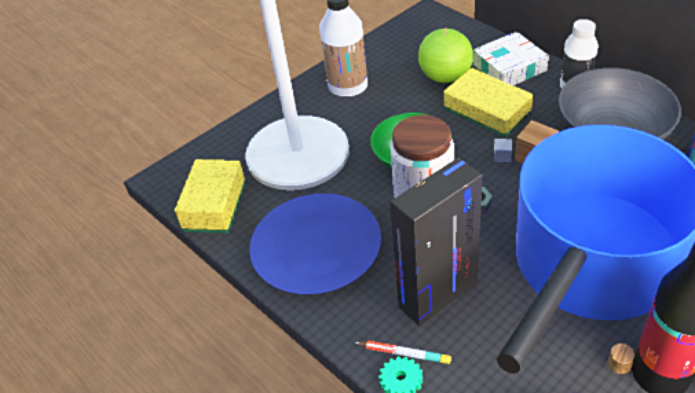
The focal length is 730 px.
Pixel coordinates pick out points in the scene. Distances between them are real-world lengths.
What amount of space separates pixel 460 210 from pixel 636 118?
421mm

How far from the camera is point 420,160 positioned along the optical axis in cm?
79.6

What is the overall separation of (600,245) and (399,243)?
27.8 centimetres

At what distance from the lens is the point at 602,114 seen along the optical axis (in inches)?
39.84

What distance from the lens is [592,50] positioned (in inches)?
39.50

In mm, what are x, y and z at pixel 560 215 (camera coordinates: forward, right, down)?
(891, 266, 23)

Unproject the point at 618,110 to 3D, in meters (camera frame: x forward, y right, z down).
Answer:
(1.013, 0.387, -0.123)

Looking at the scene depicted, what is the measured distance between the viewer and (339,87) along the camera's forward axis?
1091mm

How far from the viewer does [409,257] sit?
2.397 feet

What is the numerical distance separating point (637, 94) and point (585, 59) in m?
0.089

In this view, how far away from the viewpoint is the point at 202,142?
1.058 meters

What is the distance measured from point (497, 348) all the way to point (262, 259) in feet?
0.971

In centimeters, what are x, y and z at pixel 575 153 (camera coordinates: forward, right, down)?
(86.2, 27.6, -5.2)

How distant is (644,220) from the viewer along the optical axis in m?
0.871

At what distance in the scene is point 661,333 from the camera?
654 mm

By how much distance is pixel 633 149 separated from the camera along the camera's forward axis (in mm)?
840
